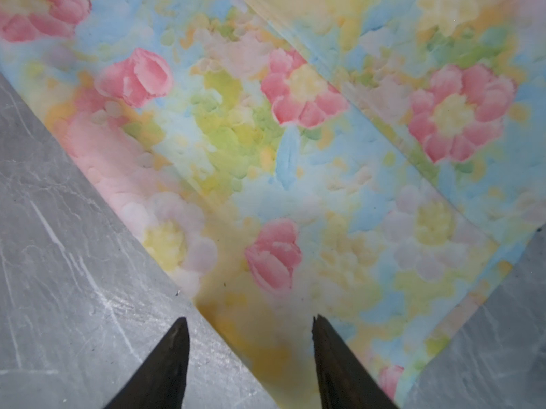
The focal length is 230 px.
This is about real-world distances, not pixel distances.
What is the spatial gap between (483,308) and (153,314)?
18.8 centimetres

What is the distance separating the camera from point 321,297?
128 mm

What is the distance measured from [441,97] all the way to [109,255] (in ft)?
0.682

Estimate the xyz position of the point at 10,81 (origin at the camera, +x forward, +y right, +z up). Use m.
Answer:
(0.099, -0.129, 0.056)

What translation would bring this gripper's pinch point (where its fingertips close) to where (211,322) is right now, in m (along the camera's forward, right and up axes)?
(0.019, -0.023, -0.007)

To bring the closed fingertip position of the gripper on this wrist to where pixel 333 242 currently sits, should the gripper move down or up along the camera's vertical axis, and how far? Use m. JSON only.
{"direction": "up", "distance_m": 0.029}

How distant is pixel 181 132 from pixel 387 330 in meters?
0.153

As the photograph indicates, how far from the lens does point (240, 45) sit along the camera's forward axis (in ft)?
0.417

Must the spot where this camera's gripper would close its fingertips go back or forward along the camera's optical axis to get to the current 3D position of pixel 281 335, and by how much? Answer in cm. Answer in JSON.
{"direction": "forward", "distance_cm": 2.5}

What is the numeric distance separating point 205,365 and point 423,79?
19.7 centimetres

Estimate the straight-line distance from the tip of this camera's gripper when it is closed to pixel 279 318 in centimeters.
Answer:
2.9

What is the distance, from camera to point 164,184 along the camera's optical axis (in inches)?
4.51

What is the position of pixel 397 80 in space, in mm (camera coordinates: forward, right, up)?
(138, 70, 66)

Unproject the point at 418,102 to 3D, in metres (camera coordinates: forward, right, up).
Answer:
(0.139, 0.082, 0.055)

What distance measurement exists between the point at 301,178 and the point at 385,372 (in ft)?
0.362

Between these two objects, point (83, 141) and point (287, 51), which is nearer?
point (83, 141)

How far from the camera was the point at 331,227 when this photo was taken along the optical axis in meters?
0.131

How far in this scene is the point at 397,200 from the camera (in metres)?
0.136

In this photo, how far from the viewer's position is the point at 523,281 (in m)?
0.146

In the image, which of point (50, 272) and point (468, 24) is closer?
point (50, 272)

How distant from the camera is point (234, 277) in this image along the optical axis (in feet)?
0.389

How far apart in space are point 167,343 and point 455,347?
0.157 meters

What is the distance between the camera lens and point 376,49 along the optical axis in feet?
0.448

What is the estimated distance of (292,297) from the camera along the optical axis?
125 millimetres

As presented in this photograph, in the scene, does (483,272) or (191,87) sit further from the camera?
(483,272)
